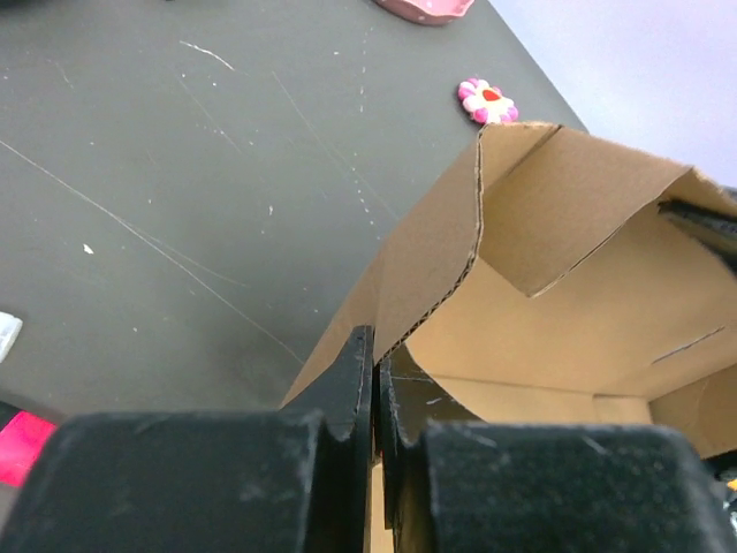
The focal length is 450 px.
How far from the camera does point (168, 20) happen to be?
0.329m

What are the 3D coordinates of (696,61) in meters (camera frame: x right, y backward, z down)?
(0.384, -0.531, -0.257)

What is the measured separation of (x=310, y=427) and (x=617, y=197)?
139 mm

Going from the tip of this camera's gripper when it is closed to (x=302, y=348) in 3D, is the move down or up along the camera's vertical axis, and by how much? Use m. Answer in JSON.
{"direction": "down", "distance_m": 0.026}

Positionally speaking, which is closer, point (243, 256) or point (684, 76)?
point (243, 256)

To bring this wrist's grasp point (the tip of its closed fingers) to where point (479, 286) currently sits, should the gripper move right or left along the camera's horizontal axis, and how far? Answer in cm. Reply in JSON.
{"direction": "right", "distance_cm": 5.2}

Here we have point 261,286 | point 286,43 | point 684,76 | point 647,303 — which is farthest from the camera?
point 684,76

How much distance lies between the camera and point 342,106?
385mm

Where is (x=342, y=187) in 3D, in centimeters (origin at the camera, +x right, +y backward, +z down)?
(-2.5, -35.1, -7.0)

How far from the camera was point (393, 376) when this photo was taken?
0.098 m

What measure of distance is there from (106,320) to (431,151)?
0.303m

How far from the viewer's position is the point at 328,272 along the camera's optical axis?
12.46 inches

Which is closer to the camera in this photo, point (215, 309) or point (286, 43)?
point (215, 309)

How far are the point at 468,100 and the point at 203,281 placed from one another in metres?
0.331

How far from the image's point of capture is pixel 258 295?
0.933ft

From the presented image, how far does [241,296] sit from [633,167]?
21.9 cm

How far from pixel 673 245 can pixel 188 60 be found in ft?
1.078

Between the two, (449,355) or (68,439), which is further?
(449,355)

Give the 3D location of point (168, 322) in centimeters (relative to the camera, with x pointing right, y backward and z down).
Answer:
(-11.6, -25.2, 2.5)

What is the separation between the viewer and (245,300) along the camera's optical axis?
27.9 centimetres

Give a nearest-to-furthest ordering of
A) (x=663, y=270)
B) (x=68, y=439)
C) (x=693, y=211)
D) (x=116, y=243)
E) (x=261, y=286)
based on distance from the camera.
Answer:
(x=68, y=439) < (x=693, y=211) < (x=663, y=270) < (x=116, y=243) < (x=261, y=286)

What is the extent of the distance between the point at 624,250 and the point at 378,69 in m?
0.313

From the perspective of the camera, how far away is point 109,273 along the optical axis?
24.6 cm

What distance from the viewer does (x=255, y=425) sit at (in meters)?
0.034

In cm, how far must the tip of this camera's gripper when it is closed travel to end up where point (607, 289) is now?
13.9

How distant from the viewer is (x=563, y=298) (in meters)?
0.234

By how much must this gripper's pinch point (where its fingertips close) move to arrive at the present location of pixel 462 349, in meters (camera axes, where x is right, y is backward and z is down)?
(0.051, -0.118, 0.024)
